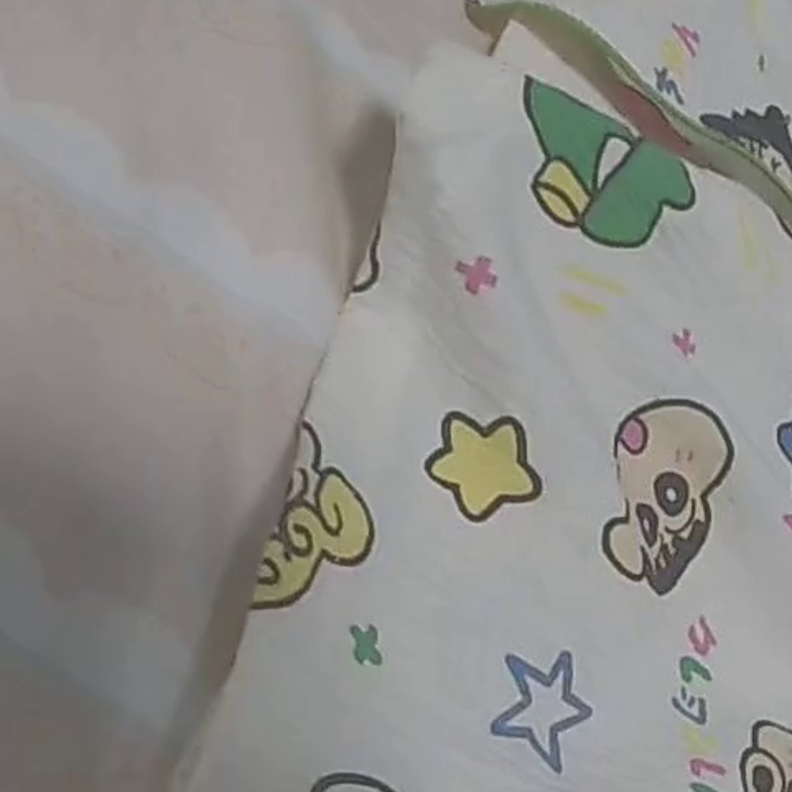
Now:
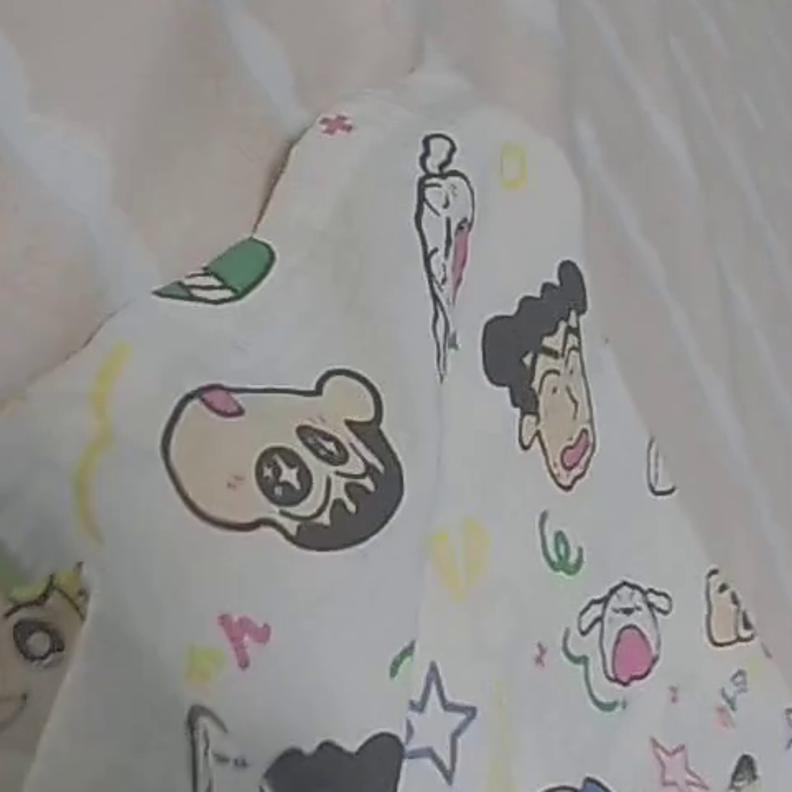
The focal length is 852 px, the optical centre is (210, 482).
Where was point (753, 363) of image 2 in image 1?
out of view
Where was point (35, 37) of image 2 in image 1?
out of view
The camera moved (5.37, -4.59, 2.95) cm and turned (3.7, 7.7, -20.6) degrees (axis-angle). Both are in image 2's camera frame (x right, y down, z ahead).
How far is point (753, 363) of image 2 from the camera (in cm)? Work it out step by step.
Match in image 1: out of view, so can't triangulate
Estimated depth: about 36.1 cm
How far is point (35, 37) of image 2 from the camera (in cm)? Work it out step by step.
Match in image 1: out of view, so can't triangulate
Estimated depth: about 17.4 cm
